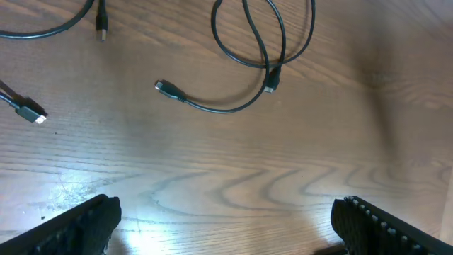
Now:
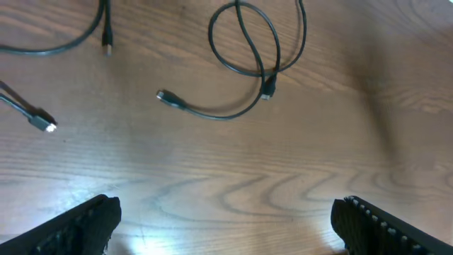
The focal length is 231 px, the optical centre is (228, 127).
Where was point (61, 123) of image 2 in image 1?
[51, 114]
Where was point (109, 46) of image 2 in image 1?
[103, 31]
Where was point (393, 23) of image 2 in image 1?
[402, 14]
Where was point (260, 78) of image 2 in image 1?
[264, 69]
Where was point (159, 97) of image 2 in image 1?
[158, 88]
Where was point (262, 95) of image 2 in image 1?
[266, 88]
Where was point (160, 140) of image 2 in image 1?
[158, 133]
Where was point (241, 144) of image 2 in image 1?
[242, 138]
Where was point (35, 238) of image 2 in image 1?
on the gripper
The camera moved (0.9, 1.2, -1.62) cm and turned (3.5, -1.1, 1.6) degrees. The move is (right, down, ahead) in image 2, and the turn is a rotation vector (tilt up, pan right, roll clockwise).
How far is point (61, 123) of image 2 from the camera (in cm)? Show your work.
Match in image 1: (51, 114)
Lens distortion: small
Corrected for the turn = (51, 114) rotated by (-3.5, 1.1, -1.6) degrees = (58, 133)
Disparity in y = 133 − 123 = 10 px
Pixels from centre = 133 − 127 = 6 px
Depth = (focal length × move down − pixels from centre × move ahead) / disparity = (231 × 1.2 − 6 × (-1.62)) / 10 = (277.2 − (-9.72)) / 10 = 286.92 / 10 = 28.7 cm
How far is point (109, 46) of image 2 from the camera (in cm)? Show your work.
Match in image 1: (103, 31)
Lens distortion: small
Corrected for the turn = (103, 31) rotated by (-3.5, 1.1, -1.6) degrees = (109, 51)
Disparity in y = 51 − 46 = 5 px, too small to triangulate
Depth ≈ 30.7 cm
